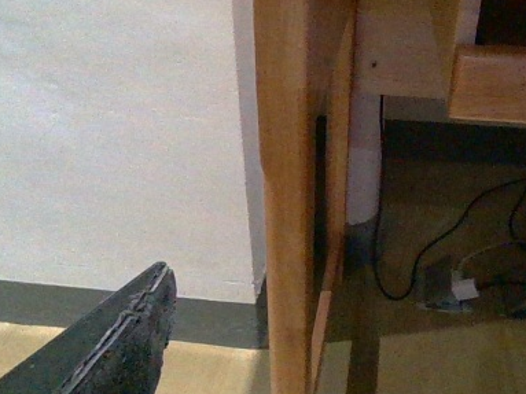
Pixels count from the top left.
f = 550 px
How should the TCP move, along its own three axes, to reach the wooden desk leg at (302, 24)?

Left: 3.4 cm, down: 2.5 cm and forward: 28.0 cm

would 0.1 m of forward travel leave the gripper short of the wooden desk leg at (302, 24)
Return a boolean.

True

